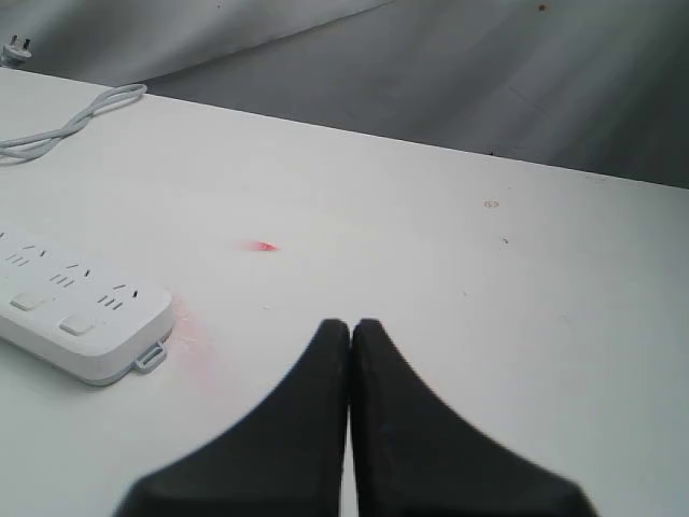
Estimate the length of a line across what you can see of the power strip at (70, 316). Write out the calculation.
True span: about 7.0 cm
Edge pixels: (50, 363), (93, 263)
Span in the image = sqrt((93 - 50)^2 + (363 - 263)^2) = 109 px
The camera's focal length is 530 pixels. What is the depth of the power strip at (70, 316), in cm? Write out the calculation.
Depth = focal length * true span / span in the image = 530 * 7.0 / 109 = 34.0 cm
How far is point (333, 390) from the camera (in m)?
0.084
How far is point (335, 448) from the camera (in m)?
0.067
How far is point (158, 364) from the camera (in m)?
0.336
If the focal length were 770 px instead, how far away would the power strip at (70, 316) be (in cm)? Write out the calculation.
Depth = focal length * true span / span in the image = 770 * 7.0 / 109 = 49.4 cm
